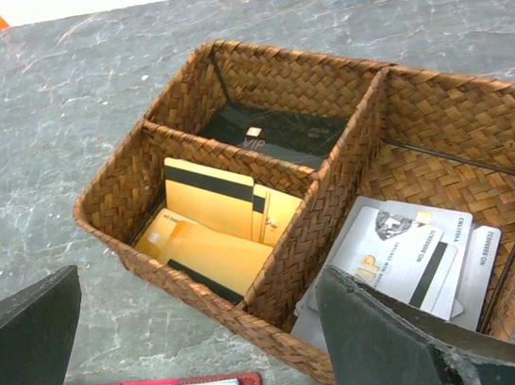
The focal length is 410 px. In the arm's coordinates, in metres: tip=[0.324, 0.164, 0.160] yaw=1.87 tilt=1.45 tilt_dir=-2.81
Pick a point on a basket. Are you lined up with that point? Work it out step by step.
Basket: pixel (458, 141)
Spot straight below the gripper: (273, 365)
Error right in the image ≈ 0.147 m
Error up in the image ≈ 0.133 m
Image right, in the arm's axes = (cos(yaw), sin(yaw)) = (cos(1.87), sin(1.87)) = (-0.295, 0.956)
Image up, in the arm's axes = (-sin(yaw), cos(yaw)) = (-0.956, -0.295)
Move = error right × image right + error up × image up = 0.147 × (-0.295, 0.956) + 0.133 × (-0.956, -0.295) = (-0.171, 0.101) m
Target = tip + move = (0.324, 0.164) + (-0.171, 0.101) = (0.153, 0.265) m
Distance to move = √((-0.171)² + 0.101²) = 0.199 m
Lined up (within 0.02 m)? 0.199 ≥ 0.02, so no
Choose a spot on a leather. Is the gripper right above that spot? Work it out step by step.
Leather: pixel (250, 383)
Spot straight below the gripper: (273, 365)
Error right in the image ≈ -0.016 m
Error up in the image ≈ -0.010 m
Image right, in the arm's axes = (cos(yaw), sin(yaw)) = (cos(1.87), sin(1.87)) = (-0.295, 0.956)
Image up, in the arm's axes = (-sin(yaw), cos(yaw)) = (-0.956, -0.295)
Move = error right × image right + error up × image up = -0.016 × (-0.295, 0.956) + (-0.010) × (-0.956, -0.295) = (0.014, -0.012) m
Target = tip + move = (0.324, 0.164) + (0.014, -0.012) = (0.338, 0.152) m
Distance to move = √(0.014² + (-0.012)²) = 0.018 m
Lined up (within 0.02 m)? 0.018 < 0.02, so yes
